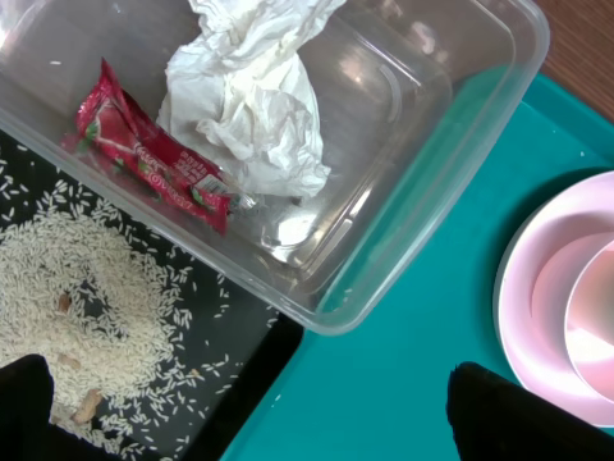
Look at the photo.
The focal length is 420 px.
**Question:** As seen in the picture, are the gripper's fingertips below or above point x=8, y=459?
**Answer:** In the picture, the gripper's fingertips are above point x=8, y=459.

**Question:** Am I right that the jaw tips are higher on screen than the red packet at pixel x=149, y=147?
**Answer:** No.

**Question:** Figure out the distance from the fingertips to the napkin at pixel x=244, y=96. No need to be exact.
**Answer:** Around 20 cm to the napkin at pixel x=244, y=96.

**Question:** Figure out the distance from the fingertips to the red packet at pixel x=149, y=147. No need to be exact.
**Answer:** Around 19 cm to the red packet at pixel x=149, y=147.

